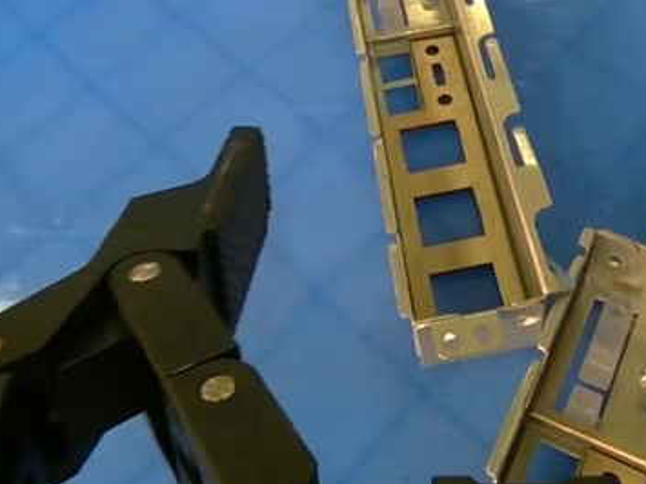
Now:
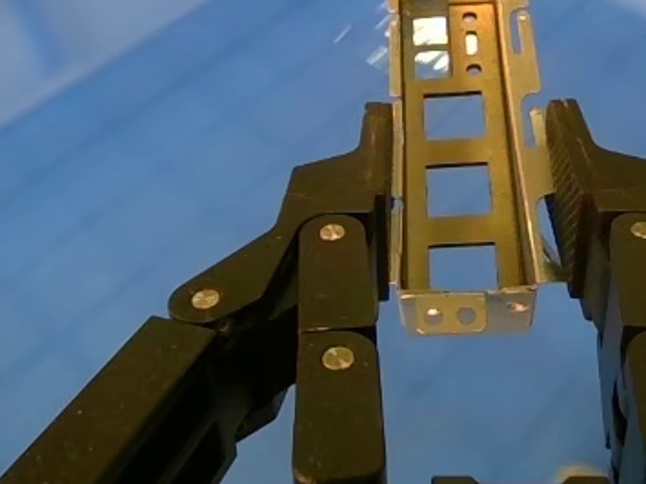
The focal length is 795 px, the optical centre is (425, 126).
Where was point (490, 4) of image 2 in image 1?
moved
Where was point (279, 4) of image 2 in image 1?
out of view
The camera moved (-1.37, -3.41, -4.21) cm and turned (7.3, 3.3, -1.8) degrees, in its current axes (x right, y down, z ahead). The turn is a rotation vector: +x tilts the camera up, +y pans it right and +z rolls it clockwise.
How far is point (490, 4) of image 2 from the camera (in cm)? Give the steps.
Same point in image 1: it moved, so can't triangulate
Depth ≈ 18.1 cm
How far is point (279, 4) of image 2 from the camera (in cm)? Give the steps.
Same point in image 1: out of view, so can't triangulate
Depth ≈ 35.9 cm
